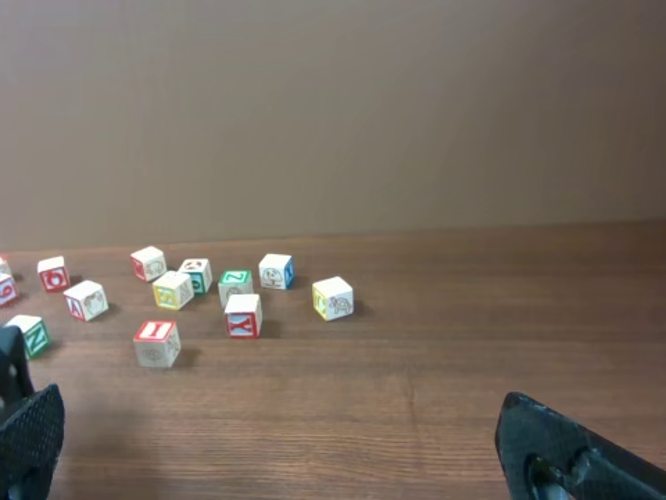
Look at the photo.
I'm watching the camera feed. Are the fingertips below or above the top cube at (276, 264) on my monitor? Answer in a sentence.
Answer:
In the picture, the fingertips are below the top cube at (276, 264).
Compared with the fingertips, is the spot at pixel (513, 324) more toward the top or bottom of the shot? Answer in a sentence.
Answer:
The spot at pixel (513, 324) is closer to the top edge than the fingertips.
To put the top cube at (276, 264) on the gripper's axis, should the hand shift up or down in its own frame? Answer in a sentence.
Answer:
Move down.
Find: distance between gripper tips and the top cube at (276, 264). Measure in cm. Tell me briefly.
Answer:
Approximately 40.7 cm.
